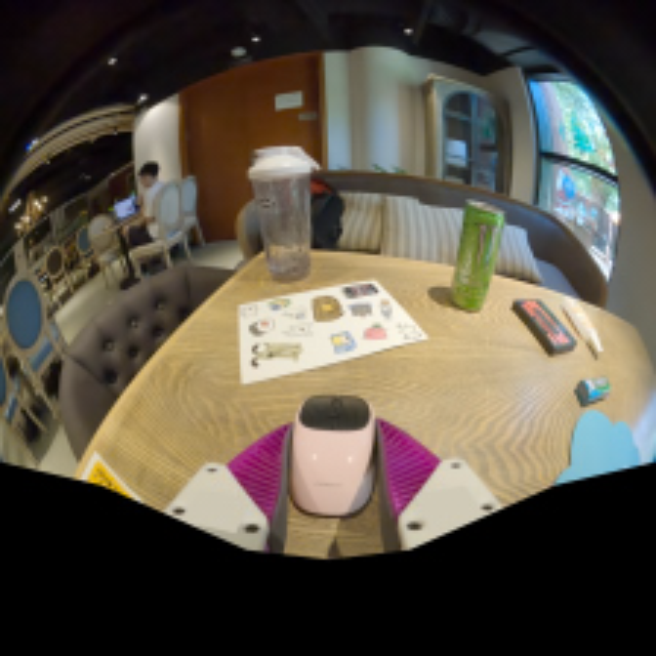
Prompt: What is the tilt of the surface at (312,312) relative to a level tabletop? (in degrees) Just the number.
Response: 1

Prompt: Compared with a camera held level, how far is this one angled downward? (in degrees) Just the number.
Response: 38

